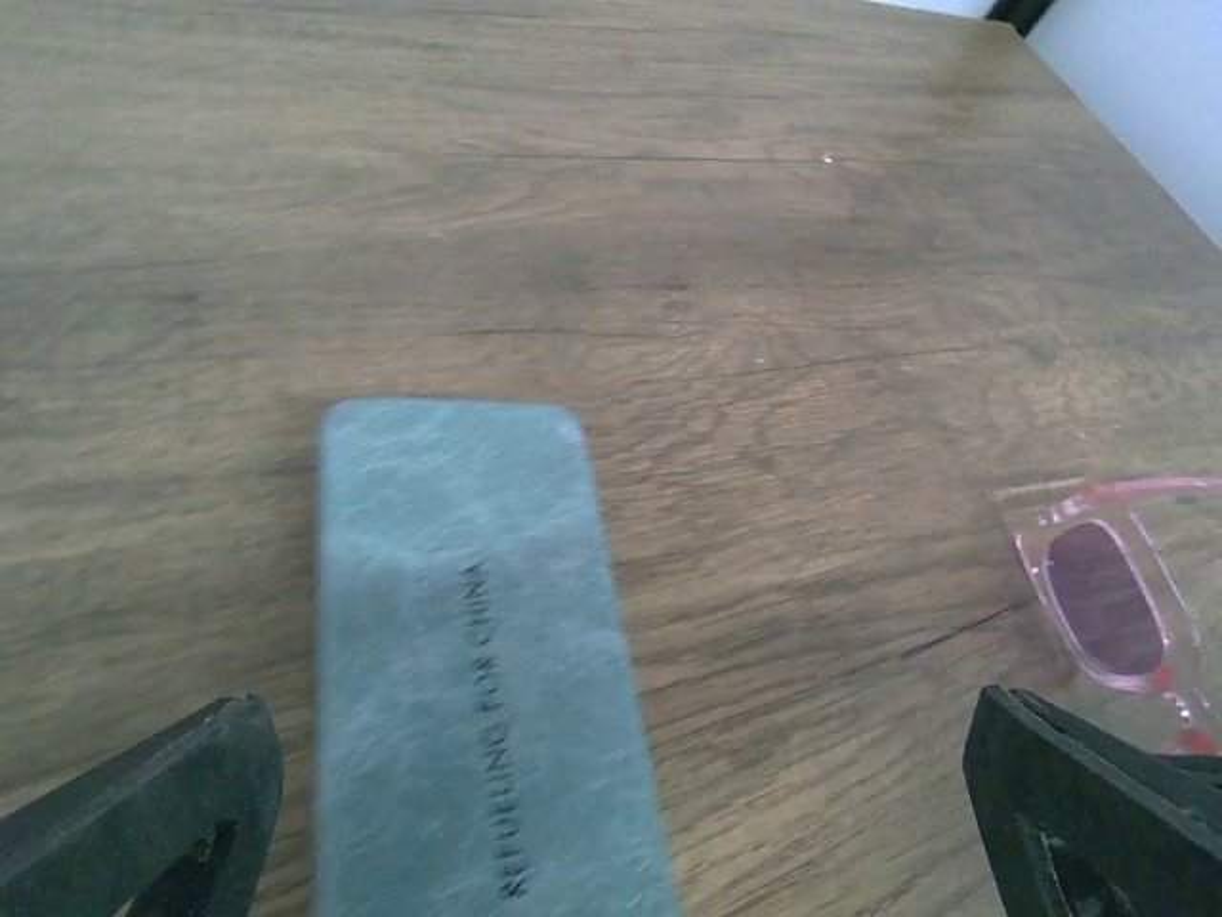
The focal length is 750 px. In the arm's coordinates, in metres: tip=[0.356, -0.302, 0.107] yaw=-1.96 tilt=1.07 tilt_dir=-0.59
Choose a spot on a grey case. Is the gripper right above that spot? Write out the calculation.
Grey case: at (485, 774)
Spot straight below the gripper: (512, 817)
Offset right in the image ≈ -0.005 m
Offset up in the image ≈ 0.008 m
Image right, in the arm's axes = (cos(yaw), sin(yaw)) = (cos(-1.96), sin(-1.96)) = (-0.379, -0.925)
Image up, in the arm's axes = (-sin(yaw), cos(yaw)) = (0.925, -0.379)
Move = offset right · image right + offset up · image up = -0.005 · (-0.379, -0.925) + 0.008 · (0.925, -0.379) = (0.009, 0.002) m
Goal = tip + move = (0.356, -0.302) + (0.009, 0.002) = (0.365, -0.300) m
Distance to move = √(0.009² + 0.002²) = 0.009 m
Lined up (within 0.02 m)? 0.009 < 0.02, so yes
